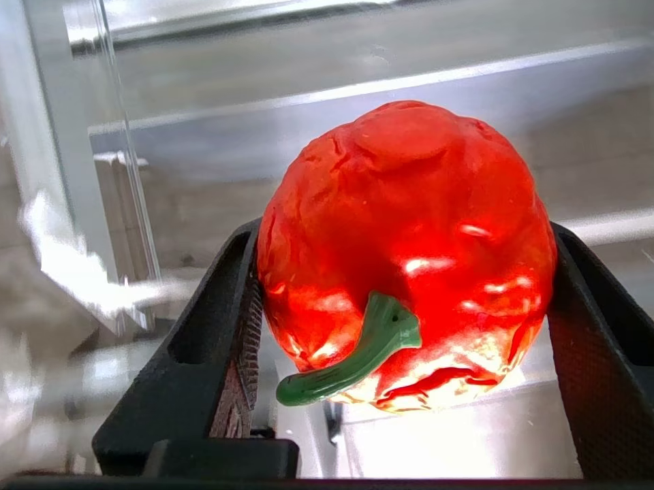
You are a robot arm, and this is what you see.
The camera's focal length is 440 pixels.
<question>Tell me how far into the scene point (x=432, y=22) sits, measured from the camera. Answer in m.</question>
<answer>0.316 m.</answer>
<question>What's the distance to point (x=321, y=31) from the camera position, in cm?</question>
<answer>33.3 cm.</answer>
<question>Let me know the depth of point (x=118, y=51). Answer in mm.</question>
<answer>347 mm.</answer>
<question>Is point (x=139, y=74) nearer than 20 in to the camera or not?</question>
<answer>Yes.</answer>
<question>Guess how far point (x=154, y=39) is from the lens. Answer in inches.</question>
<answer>13.5 in.</answer>
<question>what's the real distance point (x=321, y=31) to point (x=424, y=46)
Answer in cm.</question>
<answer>7.9 cm.</answer>
